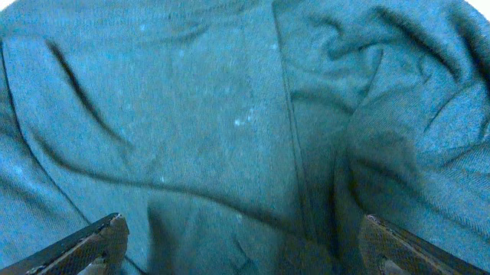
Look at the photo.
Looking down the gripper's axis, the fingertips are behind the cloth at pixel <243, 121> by 52 mm.
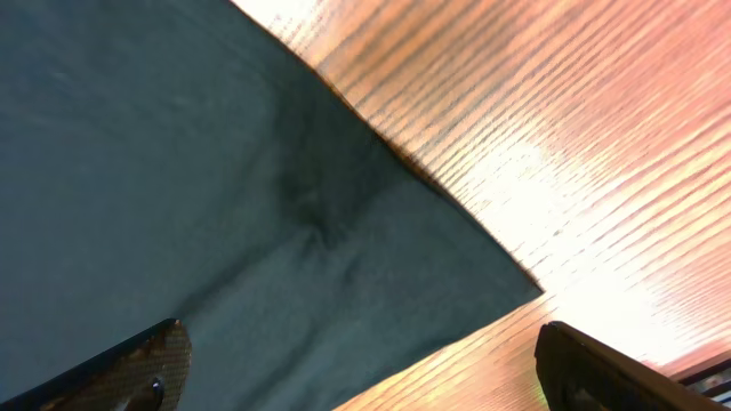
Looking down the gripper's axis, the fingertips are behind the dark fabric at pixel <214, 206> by 126 mm.
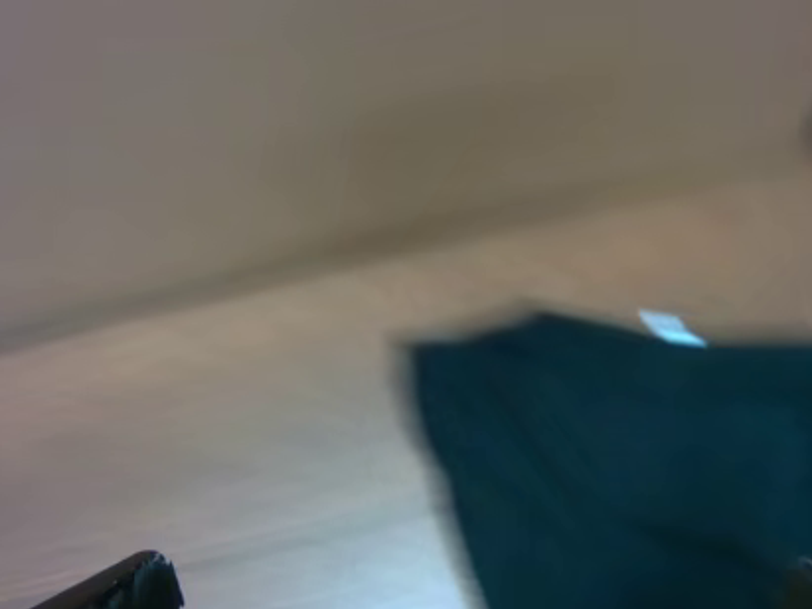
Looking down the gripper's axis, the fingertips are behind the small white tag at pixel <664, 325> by 302 mm.
